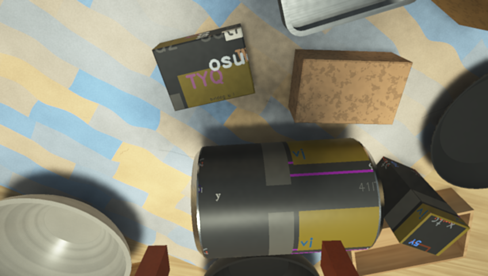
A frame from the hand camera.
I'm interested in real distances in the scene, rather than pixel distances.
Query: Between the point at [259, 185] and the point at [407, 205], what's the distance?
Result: 0.10m
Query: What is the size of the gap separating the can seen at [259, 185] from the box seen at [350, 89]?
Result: 0.01m
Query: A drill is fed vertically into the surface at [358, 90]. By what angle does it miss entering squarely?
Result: 0 degrees
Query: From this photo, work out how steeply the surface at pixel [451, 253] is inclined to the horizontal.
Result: 90 degrees
